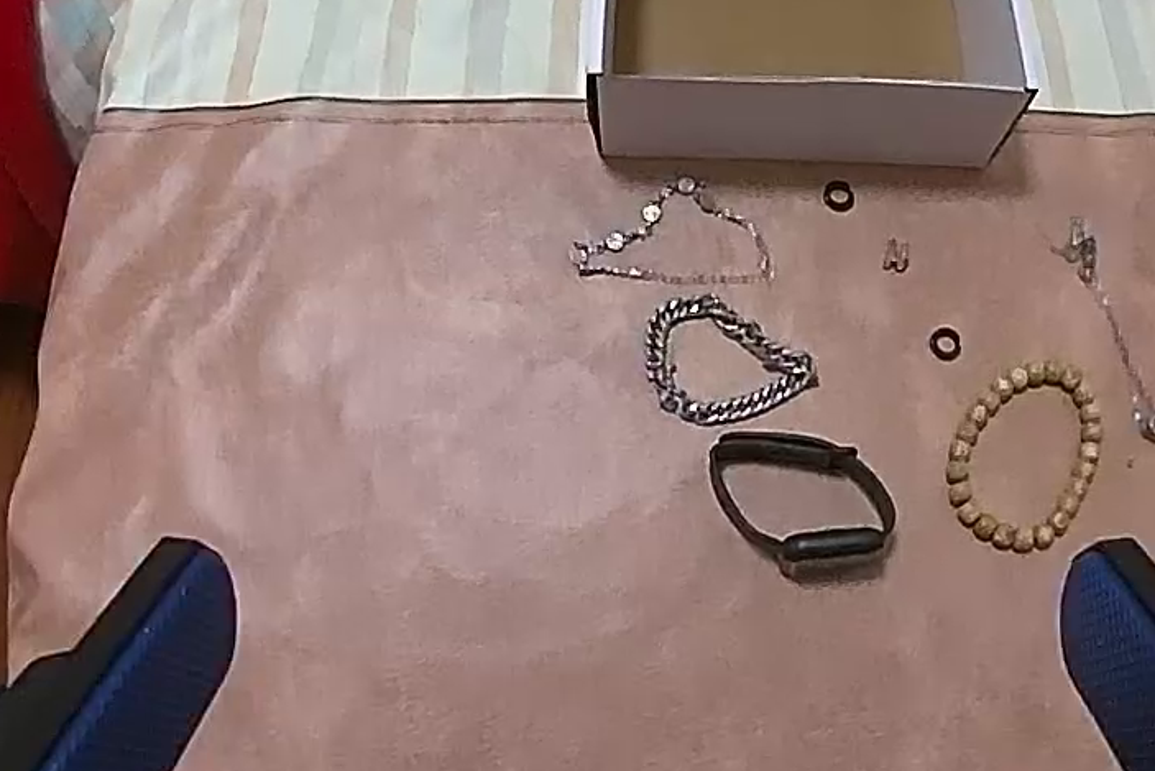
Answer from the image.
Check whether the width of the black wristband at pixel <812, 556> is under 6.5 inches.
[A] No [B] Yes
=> B
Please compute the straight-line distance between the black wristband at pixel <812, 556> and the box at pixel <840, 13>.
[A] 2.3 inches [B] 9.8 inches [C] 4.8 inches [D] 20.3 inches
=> B
